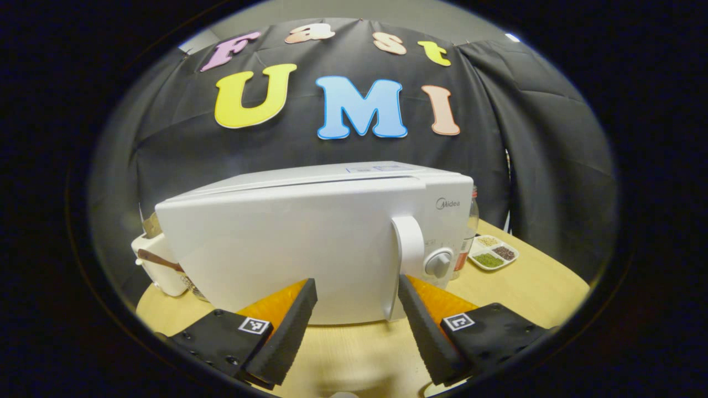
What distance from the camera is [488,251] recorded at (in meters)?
0.39

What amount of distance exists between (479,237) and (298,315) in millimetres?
586

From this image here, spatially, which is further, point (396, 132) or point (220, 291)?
point (396, 132)

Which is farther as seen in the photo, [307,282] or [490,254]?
[490,254]

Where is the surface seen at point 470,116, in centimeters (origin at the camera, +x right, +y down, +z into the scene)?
(62.4, -51.5, 67.9)

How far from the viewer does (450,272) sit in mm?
219

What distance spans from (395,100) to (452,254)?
0.70 meters

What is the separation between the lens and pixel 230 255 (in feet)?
0.53

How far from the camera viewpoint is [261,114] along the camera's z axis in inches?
19.83

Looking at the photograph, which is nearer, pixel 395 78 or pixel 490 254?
pixel 490 254

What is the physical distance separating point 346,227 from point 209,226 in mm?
158

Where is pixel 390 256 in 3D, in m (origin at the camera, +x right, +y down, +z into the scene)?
(0.041, 0.067, 0.182)

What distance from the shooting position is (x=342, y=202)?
159mm

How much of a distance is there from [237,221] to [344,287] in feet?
0.49

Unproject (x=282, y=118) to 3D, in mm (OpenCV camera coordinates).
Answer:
(-255, -343, 531)

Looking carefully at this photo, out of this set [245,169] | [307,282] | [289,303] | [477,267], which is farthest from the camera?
[245,169]

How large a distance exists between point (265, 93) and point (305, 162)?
0.37 metres

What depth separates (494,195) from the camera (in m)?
0.73

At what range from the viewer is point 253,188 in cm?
16.7

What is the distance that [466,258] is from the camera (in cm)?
31.4

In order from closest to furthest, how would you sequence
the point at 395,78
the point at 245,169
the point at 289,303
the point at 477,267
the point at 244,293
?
the point at 289,303 → the point at 244,293 → the point at 477,267 → the point at 245,169 → the point at 395,78

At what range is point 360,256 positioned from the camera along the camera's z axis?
179mm

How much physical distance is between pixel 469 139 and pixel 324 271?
2.997 ft
